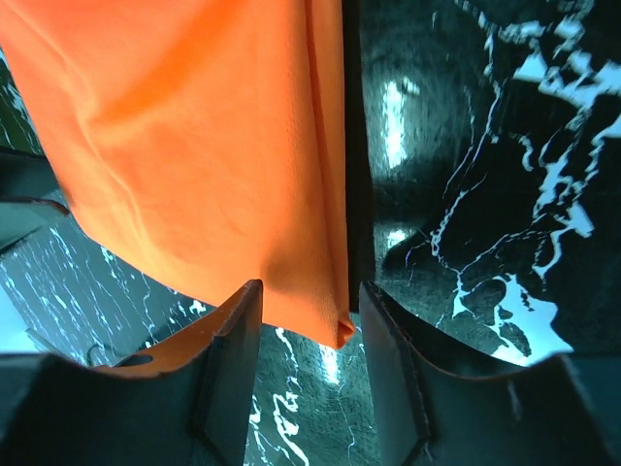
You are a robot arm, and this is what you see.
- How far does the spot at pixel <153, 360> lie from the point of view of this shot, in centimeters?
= 7.1
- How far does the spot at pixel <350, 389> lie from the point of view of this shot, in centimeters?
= 20.6
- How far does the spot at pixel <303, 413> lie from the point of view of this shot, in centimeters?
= 25.0
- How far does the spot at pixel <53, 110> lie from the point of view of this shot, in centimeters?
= 22.5
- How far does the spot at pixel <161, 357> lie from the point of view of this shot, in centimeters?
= 7.3
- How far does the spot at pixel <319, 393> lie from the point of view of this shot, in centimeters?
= 22.7
